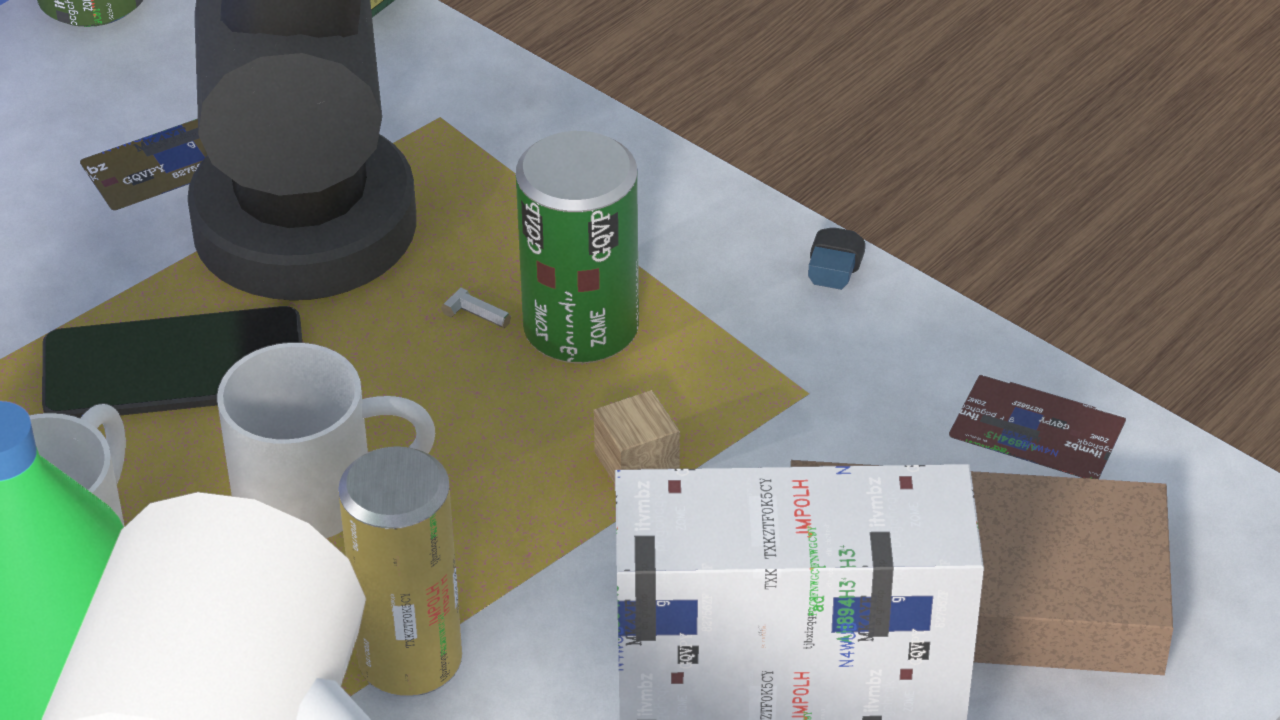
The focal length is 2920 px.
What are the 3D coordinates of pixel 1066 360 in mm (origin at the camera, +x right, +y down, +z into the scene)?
(240, 0, 1648)

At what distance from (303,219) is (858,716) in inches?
19.90

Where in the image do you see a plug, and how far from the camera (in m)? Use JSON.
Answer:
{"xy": [835, 257], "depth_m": 1.686}

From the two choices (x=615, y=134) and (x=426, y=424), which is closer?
(x=426, y=424)

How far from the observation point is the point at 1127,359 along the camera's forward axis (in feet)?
8.393

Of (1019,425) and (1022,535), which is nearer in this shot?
(1022,535)

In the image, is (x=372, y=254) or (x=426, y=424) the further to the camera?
(x=372, y=254)

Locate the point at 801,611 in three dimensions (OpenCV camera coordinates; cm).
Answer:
(7.1, 11.1, 129.4)

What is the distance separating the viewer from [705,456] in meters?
1.595

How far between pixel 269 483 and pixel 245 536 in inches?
21.00

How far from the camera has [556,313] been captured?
1619 mm

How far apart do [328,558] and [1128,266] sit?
1.733m

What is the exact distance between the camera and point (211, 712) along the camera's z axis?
942mm

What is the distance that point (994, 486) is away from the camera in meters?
1.527

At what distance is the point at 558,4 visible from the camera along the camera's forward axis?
9.612ft

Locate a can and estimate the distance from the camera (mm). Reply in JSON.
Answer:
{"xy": [403, 569], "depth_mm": 1405}

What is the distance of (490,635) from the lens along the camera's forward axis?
4.939ft

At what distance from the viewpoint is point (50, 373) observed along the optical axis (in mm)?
1634

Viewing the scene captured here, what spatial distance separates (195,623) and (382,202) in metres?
0.754
